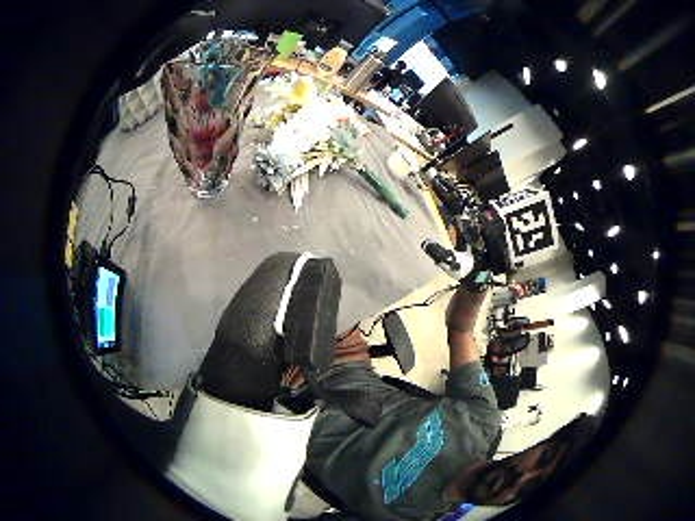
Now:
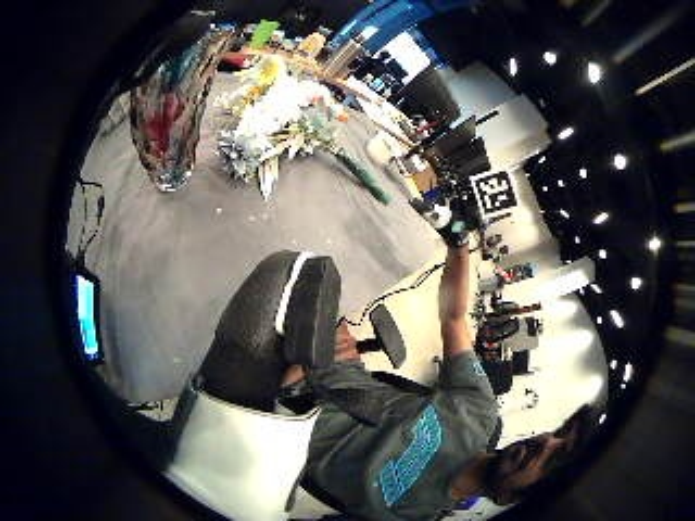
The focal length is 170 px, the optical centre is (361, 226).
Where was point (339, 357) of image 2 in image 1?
[352, 359]
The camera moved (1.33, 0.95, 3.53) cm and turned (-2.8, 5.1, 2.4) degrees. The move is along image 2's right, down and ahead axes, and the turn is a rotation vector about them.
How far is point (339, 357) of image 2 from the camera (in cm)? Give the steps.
Same point in image 1: (352, 359)
Lens distortion: too large to triangulate
Depth by eye ≈ 37.0 cm
